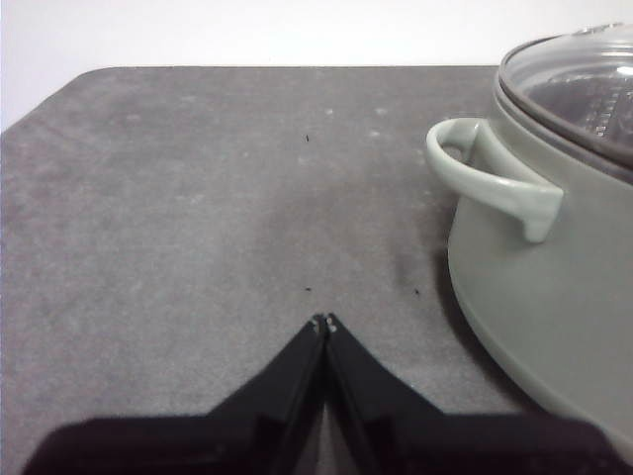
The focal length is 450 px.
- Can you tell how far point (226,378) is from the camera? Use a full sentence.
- The camera sees point (226,378) at a depth of 24.4 centimetres.
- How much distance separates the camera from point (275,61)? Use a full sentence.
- The estimated depth of point (275,61) from the camera is 72.5 centimetres.
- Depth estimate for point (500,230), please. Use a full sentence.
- The camera is separated from point (500,230) by 20.2 centimetres.
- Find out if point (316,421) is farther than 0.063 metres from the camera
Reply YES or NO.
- YES
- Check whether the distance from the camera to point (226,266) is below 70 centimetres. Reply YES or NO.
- YES
